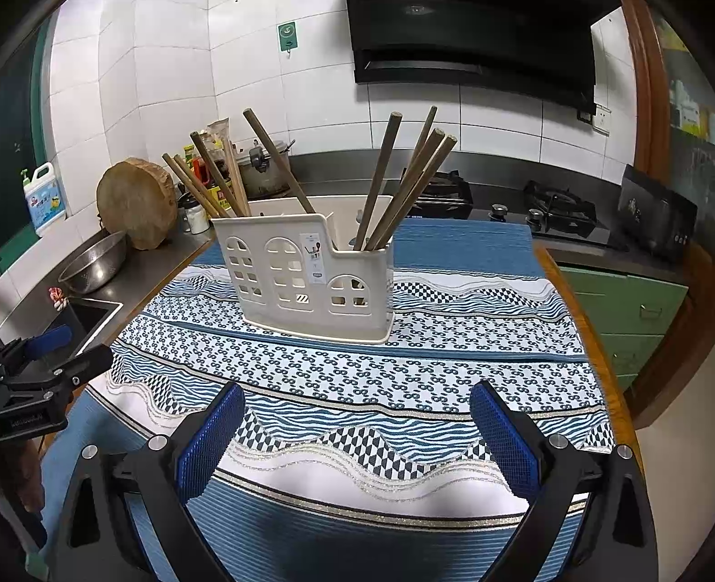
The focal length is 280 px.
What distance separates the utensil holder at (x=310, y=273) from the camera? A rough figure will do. The utensil holder at (x=310, y=273) sits about 27 cm away.
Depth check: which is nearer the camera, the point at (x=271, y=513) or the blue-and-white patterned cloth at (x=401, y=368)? Looks like the point at (x=271, y=513).
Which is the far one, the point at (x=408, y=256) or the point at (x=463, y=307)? The point at (x=408, y=256) is more distant.
